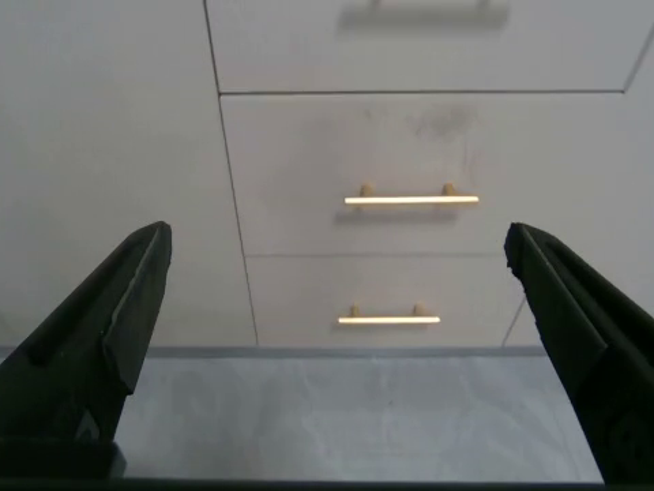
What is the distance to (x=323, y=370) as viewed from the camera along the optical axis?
80.5 centimetres

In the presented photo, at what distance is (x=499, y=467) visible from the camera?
69.1 cm

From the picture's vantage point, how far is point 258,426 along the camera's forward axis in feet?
2.41

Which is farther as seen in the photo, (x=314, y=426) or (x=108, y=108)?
(x=314, y=426)

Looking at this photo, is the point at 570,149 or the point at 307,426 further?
the point at 307,426

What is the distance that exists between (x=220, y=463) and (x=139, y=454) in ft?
0.43

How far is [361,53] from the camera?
399mm

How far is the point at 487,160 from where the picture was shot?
491 mm

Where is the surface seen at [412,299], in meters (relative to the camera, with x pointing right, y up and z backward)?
(0.125, -0.080, -0.670)

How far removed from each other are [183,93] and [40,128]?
0.16 meters

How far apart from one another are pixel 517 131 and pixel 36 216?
22.03 inches

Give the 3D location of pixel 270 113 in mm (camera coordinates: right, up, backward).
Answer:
(-57, 130, -439)

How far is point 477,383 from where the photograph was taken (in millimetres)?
785

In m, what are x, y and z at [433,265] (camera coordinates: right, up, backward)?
(0.145, -0.027, -0.616)

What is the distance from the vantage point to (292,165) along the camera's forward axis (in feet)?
1.59

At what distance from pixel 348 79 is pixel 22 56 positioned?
0.30m

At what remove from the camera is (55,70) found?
0.40 meters

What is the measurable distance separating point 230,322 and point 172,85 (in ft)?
1.31

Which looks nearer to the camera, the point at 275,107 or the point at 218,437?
the point at 275,107

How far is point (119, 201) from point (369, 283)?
347 millimetres

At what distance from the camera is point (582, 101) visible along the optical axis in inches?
17.41
